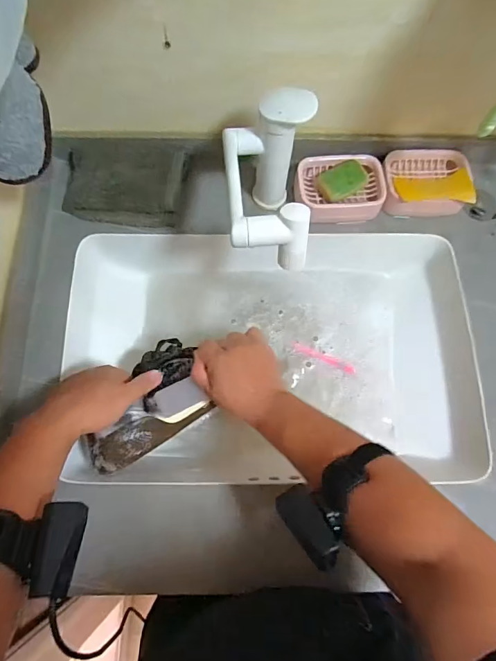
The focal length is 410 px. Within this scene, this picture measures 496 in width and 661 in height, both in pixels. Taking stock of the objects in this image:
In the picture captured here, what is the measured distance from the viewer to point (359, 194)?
0.599m

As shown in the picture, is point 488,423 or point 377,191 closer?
point 488,423

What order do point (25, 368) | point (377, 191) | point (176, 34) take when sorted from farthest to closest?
point (377, 191) → point (25, 368) → point (176, 34)

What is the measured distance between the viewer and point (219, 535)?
19.58 inches

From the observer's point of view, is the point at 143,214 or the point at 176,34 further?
the point at 143,214

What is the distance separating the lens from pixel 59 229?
0.615 m

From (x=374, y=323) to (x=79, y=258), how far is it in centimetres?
45.4

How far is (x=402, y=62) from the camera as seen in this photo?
50.9cm

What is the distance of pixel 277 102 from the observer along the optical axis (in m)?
0.464

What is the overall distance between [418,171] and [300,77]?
0.741 ft

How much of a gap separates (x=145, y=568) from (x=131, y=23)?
609mm

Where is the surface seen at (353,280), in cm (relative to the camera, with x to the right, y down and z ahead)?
(17.2, -8.1, 67.0)

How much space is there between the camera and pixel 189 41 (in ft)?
1.542

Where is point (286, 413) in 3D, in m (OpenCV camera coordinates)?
(0.042, 0.091, 0.452)

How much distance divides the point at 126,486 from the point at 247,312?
305 millimetres

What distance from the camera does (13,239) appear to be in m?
0.530

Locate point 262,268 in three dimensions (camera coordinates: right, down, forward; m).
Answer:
(0.023, -0.097, 0.647)

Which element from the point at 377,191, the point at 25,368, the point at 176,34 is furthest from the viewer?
the point at 377,191

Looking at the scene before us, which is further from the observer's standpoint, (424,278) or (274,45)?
(424,278)

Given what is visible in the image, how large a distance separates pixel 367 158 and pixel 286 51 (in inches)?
7.52

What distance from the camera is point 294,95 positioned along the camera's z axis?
46.2cm

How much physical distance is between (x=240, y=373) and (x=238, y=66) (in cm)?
37.5

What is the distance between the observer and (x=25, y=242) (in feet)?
1.814
